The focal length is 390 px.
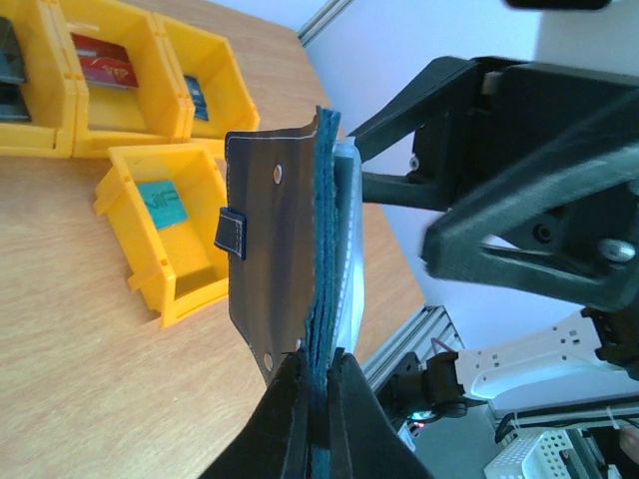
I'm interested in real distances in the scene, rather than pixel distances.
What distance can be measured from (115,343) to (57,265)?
3.64 inches

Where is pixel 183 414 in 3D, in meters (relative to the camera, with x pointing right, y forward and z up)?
(-0.137, 0.400, -0.184)

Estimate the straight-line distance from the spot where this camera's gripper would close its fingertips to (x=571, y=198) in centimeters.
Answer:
8.1

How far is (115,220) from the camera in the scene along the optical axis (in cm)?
41.0

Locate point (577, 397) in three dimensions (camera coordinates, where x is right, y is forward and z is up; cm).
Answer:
(53.2, 78.7, -32.8)

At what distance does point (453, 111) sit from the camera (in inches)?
6.28

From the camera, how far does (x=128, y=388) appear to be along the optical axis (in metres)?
0.37

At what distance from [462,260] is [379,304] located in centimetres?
64.9

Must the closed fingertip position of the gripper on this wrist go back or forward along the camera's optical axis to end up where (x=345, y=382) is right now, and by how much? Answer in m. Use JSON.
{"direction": "back", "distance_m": 0.020}

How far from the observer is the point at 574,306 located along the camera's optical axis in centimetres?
76.3

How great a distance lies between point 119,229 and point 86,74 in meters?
0.19

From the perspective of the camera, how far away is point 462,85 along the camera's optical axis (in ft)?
0.51

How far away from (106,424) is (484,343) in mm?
785

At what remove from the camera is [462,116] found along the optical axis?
0.16 metres

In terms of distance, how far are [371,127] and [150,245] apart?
0.29 metres

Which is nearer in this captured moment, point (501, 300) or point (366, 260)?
point (366, 260)

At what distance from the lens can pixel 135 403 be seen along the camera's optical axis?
14.66 inches

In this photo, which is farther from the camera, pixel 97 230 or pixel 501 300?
pixel 501 300

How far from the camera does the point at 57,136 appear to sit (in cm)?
37.1

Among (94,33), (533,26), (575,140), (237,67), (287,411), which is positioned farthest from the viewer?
(533,26)

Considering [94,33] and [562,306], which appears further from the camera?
[562,306]

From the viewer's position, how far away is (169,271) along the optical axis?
366mm

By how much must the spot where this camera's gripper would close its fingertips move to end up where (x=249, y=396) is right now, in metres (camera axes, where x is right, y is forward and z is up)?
(-0.081, 0.367, -0.156)

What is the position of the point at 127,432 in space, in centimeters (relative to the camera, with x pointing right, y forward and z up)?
(-17.5, 35.8, -18.1)

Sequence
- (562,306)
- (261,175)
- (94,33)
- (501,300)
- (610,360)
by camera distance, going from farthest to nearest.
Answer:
(501,300) → (562,306) → (94,33) → (610,360) → (261,175)

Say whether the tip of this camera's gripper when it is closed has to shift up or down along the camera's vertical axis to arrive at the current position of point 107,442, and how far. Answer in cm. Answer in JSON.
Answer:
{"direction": "down", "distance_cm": 14.9}

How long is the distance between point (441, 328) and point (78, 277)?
727 millimetres
